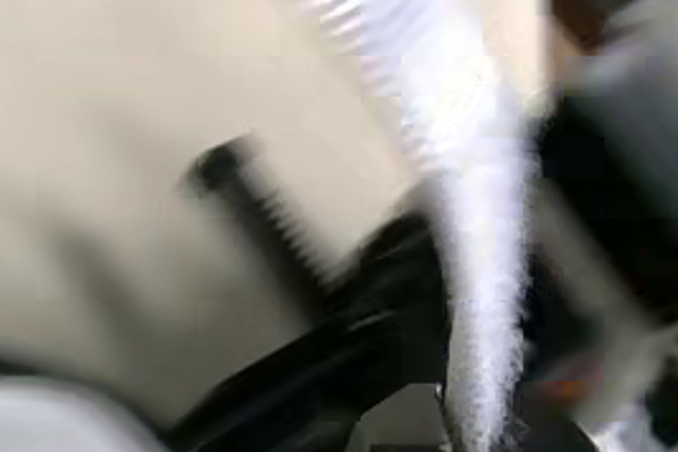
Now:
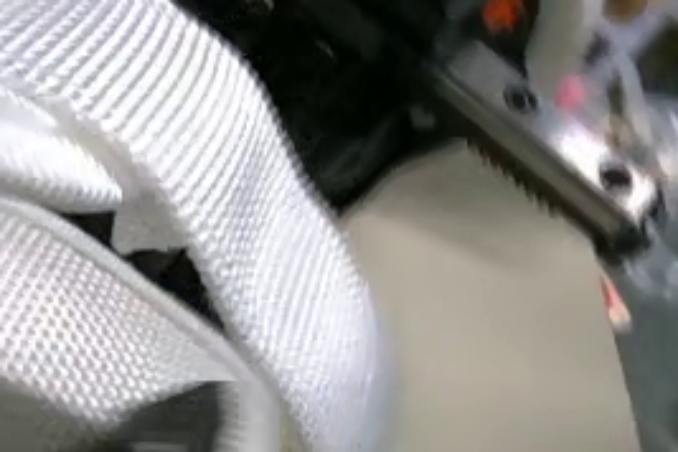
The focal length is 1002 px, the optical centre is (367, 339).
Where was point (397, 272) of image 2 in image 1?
out of view
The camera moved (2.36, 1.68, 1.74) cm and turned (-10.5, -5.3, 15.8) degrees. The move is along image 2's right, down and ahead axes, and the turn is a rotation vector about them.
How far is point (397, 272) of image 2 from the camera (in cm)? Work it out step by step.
Match in image 1: out of view, so can't triangulate
Estimated depth ≈ 23.3 cm
